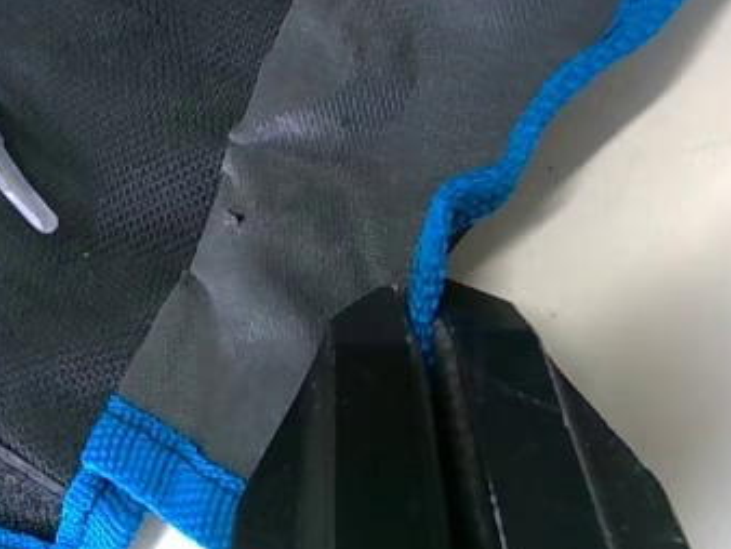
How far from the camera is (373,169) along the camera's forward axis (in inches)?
3.91

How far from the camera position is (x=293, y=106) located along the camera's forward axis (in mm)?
104

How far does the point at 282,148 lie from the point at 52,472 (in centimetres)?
5.7

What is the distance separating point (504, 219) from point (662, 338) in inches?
0.82

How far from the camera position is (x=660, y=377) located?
0.085 m

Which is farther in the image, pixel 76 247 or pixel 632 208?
pixel 76 247

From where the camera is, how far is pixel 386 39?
0.098 meters

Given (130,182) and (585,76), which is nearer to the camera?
(585,76)

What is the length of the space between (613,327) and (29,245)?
0.283ft

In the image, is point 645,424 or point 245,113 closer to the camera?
point 645,424

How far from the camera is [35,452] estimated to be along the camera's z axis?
0.396 feet

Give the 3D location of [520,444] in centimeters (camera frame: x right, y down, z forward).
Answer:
(1.2, 1.3, 6.8)

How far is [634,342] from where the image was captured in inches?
3.41

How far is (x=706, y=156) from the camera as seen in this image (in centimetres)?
8.4

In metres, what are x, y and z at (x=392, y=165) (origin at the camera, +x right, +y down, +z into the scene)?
(0.003, -0.013, 0.098)

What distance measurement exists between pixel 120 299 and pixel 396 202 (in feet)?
0.148

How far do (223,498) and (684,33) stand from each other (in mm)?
74

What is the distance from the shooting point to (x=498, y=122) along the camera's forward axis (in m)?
0.092

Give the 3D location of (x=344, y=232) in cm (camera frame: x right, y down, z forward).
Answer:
(-0.2, -0.5, 10.1)

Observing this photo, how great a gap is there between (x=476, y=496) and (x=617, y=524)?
0.033 feet

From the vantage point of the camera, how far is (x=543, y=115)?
0.291ft
